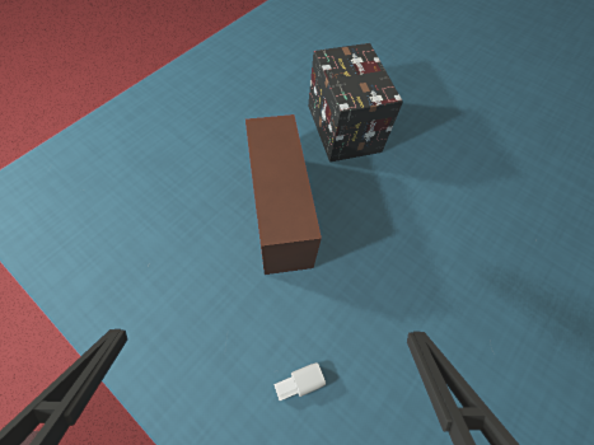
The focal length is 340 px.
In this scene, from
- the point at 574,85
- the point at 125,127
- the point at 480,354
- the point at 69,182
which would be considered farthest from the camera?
the point at 574,85

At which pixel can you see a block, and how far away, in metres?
[283, 195], 0.270 metres

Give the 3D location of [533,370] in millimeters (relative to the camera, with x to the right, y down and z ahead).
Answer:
(190, 119, 278)

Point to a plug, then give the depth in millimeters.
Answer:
[302, 382], 255 millimeters

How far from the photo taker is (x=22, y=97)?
119.7cm

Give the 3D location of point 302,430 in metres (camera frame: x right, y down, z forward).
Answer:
(0.004, 0.153, 0.250)

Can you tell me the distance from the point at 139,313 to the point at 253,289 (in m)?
0.10

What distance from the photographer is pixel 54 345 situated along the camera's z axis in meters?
0.82

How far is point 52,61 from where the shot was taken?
1.29 m

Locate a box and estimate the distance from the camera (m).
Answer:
(351,101), 0.310 m

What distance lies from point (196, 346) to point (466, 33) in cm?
52.7

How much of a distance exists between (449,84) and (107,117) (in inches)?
16.24

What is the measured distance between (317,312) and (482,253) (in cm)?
16.7

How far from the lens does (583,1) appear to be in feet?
1.75

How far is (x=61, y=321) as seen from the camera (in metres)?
0.28

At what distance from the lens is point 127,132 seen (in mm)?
373

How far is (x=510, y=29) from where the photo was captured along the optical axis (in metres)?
0.49

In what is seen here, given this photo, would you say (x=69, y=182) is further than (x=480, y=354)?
Yes

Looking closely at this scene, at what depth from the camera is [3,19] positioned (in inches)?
54.93

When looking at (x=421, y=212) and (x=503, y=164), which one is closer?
(x=421, y=212)
